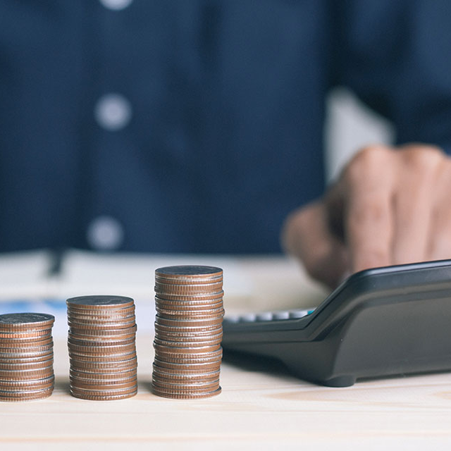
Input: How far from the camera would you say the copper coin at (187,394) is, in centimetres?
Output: 35.8 centimetres.
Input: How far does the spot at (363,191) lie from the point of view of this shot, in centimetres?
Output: 48.8 centimetres.
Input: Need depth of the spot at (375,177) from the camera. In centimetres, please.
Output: 49.3 centimetres.
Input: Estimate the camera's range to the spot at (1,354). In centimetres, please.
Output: 35.7 centimetres.
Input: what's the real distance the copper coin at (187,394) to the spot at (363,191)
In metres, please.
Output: 0.177 metres.
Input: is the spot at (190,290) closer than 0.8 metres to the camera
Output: Yes.
